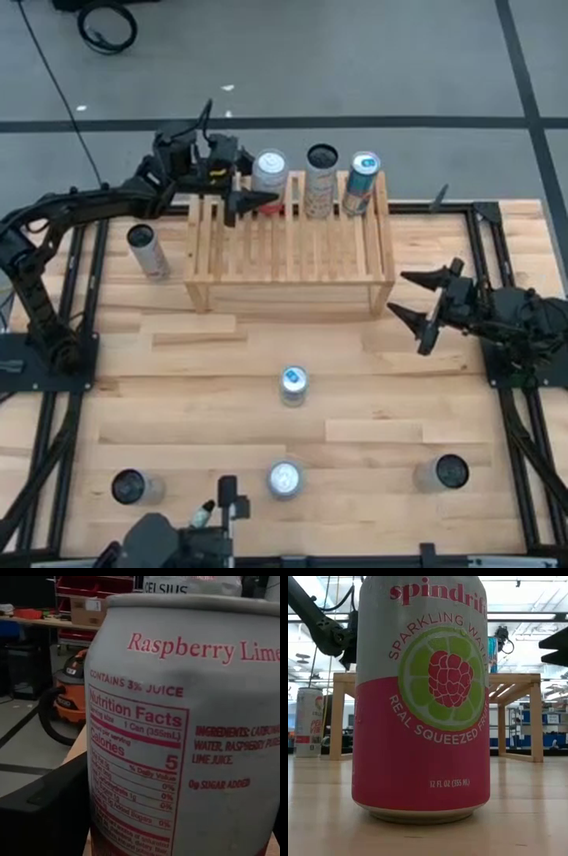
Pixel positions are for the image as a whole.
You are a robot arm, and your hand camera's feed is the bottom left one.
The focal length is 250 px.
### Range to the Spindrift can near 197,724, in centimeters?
5.2 cm.

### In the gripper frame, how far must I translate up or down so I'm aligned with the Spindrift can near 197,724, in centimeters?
Up: 3.6 cm.

